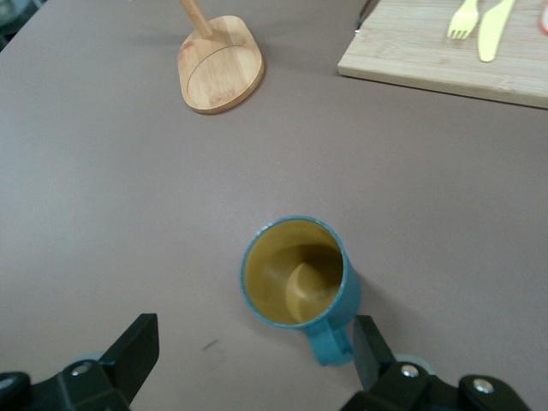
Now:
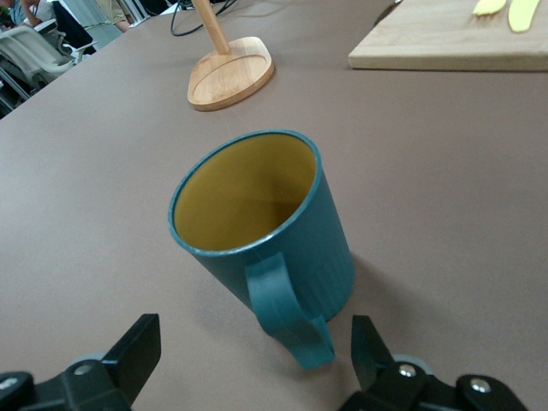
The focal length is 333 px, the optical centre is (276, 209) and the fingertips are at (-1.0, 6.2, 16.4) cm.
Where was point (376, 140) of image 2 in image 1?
[369, 165]
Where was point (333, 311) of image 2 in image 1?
[348, 319]
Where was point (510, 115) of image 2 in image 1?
[474, 147]
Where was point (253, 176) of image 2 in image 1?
[286, 238]
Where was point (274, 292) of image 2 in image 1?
[325, 345]
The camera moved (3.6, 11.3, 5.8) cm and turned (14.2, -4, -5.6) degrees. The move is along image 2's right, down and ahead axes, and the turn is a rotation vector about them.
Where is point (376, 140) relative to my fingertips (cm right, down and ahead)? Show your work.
Match in image 1: (369, 165)
Lens distortion: small
Corrected for the turn = (369, 165) rotated by (-14.2, 4, 5.6) degrees = (395, 259)
Shift in y = 259 - 140 = 119 px
Pixels from centre = 259 - 209 = 50 px
Depth = (focal length * move down - pixels from centre * move ahead) / shift = (333 * 11.3 - 50 * 5.8) / 119 = (3762.9 - 290) / 119 = 3472.9 / 119 = 29.2 cm
Right of the camera = (x - centre x) * depth / focal length = (376 - 276) * 29.2 / 333 = 8.8 cm
Down from the camera = (y - centre y) * depth / focal length = (140 - 209) * 29.2 / 333 = -6.1 cm
From the fingertips = (right, down, depth) - fingertips = (8.8, -6.1, 29.2) - (-1.0, 6.2, 16.4) = (9.8, -12.3, 12.8) cm
Would closing now pinch that exact spot? no
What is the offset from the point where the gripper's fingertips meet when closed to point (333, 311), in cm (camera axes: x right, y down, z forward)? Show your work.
Match in image 1: (348, 319)
Lens distortion: small
Corrected for the turn = (348, 319) rotated by (-14.2, 4, 5.6) degrees = (367, 433)
Shift in y = 433 - 311 = 122 px
Pixels from centre = 433 - 209 = 224 px
Depth = (focal length * move down - pixels from centre * move ahead) / shift = (333 * 11.3 - 224 * 5.8) / 122 = (3762.9 - 1299.2) / 122 = 2463.7 / 122 = 20.2 cm
Right of the camera = (x - centre x) * depth / focal length = (333 - 276) * 20.2 / 333 = 3.5 cm
Down from the camera = (y - centre y) * depth / focal length = (311 - 209) * 20.2 / 333 = 6.2 cm
From the fingertips = (right, down, depth) - fingertips = (3.5, 6.2, 20.2) - (-1.0, 6.2, 16.4) = (4.5, 0.0, 3.8) cm
Would closing now pinch that exact spot? no
